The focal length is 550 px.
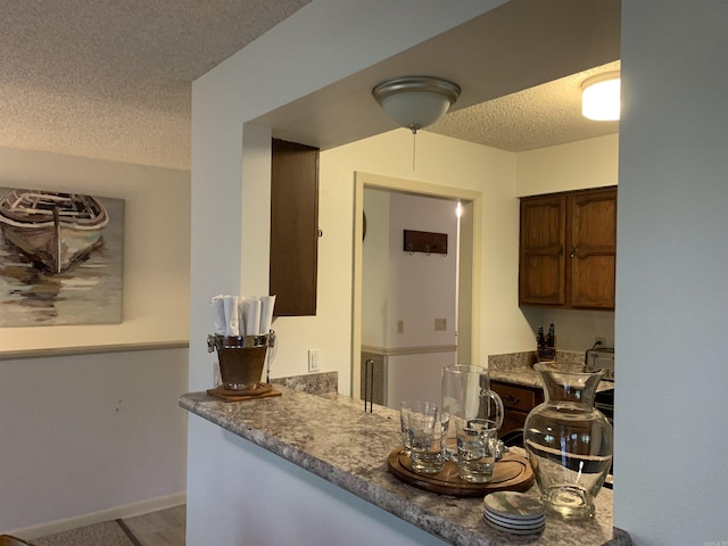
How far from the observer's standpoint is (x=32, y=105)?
2729 mm

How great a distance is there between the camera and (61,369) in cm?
345

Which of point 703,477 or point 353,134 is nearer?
point 703,477

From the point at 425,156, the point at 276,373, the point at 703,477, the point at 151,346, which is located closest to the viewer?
the point at 703,477

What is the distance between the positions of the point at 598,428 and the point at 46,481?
11.4ft

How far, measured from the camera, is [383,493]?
3.71 ft

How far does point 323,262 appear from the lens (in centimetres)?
274

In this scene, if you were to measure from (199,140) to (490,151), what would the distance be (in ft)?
6.27

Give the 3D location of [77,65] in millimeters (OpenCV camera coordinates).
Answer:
(-1126, -817, 2182)

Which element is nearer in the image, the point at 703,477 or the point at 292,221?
the point at 703,477

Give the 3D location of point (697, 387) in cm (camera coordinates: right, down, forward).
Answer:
(51, 18, 85)

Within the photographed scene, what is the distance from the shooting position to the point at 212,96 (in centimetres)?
225

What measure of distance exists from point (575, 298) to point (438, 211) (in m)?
1.86

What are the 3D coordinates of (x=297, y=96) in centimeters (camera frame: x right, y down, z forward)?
(-21, -56, 176)

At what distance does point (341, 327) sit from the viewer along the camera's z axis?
279 centimetres

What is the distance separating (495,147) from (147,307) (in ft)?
9.31

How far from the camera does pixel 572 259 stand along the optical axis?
3434 mm

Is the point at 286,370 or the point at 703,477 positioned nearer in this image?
the point at 703,477

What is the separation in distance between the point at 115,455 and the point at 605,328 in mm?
3294

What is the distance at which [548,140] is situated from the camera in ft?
10.9

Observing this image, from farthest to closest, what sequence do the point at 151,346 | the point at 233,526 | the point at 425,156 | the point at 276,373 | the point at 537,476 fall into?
the point at 151,346 → the point at 425,156 → the point at 276,373 → the point at 233,526 → the point at 537,476

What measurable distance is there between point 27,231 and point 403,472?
355 centimetres

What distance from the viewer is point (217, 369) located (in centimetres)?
218
